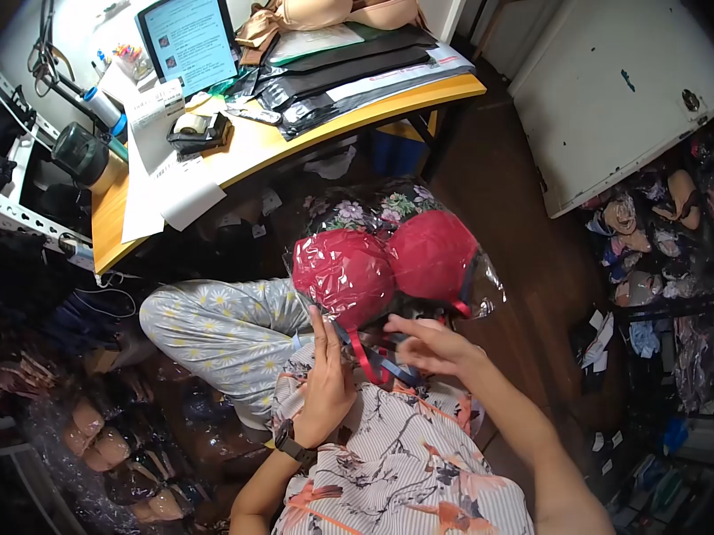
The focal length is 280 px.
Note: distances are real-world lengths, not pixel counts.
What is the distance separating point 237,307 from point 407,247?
302 mm

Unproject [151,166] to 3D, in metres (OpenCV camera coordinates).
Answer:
(-0.344, -0.171, 0.339)

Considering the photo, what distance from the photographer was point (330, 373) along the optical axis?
31.2 cm

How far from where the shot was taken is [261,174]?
3.195ft

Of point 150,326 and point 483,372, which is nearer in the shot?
point 483,372

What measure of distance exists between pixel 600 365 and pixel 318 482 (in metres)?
1.452

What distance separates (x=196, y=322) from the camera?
399 millimetres

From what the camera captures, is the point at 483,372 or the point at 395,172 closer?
the point at 483,372

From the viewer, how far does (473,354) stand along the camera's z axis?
1.037 ft

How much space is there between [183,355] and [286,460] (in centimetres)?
25.8

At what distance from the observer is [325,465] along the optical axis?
25.0cm

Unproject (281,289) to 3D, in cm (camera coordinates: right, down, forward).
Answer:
(-13.5, 3.9, 47.7)

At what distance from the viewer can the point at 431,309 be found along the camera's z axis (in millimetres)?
440

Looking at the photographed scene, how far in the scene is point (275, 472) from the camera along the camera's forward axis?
0.268 m

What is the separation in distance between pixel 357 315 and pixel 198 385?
2.082 ft

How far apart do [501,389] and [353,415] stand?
0.206 m

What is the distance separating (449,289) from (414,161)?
2.042ft

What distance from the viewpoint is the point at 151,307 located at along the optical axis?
1.238ft

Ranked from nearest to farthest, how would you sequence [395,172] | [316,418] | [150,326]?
[316,418], [150,326], [395,172]

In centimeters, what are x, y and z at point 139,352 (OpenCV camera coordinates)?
(-81.8, 31.8, 75.1)

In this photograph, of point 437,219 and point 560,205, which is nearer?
point 437,219

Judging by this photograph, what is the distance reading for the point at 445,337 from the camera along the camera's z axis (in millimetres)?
320

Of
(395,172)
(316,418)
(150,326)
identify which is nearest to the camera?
(316,418)
